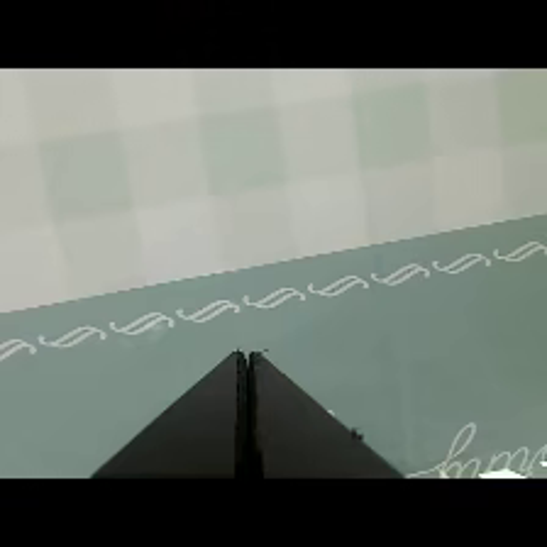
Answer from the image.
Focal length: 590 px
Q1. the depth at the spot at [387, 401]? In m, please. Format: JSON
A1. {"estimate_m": 0.325}

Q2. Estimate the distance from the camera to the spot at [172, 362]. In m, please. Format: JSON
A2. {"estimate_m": 0.306}

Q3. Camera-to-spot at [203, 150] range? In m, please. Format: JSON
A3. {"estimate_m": 0.296}

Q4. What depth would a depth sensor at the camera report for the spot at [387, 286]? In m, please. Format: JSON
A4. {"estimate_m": 0.318}

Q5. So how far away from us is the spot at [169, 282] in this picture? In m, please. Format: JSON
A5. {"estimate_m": 0.302}

